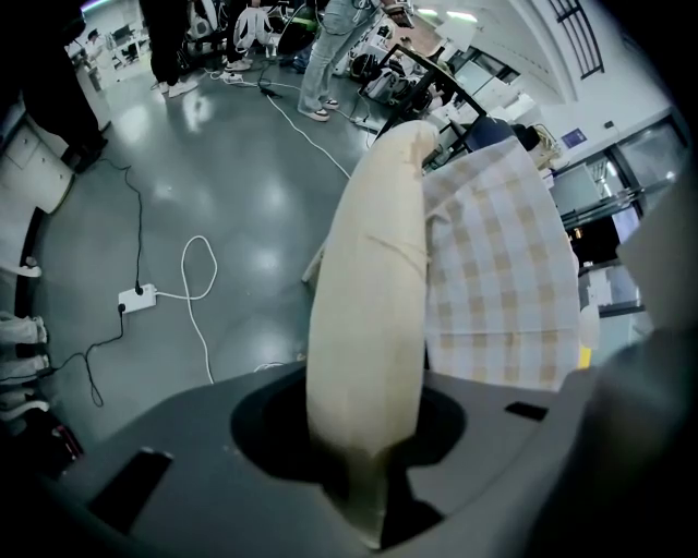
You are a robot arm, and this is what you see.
* **pixel x=271, y=174–pixel x=473, y=198 distance (centimetres):** 91.4
* **distance from pixel x=203, y=207 to pixel x=471, y=278 (centimetres):** 108.3
* **range to pixel x=473, y=198 (centimetres):** 30.1
